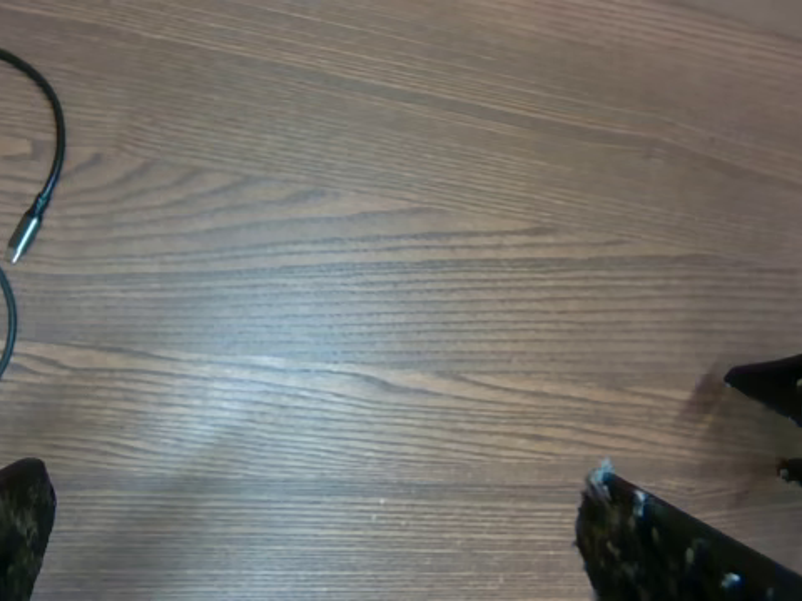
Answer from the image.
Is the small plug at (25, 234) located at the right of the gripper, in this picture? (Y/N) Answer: N
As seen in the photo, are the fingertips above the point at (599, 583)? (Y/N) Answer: Y.
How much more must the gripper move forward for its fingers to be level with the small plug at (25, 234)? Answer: It's 22.6 cm.
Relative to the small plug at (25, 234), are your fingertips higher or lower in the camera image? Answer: In the camera image, the fingertips appear lower than the small plug at (25, 234).
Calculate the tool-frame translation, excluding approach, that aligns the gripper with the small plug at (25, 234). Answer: You'd move 17.1 cm to the left and 3.0 cm down.
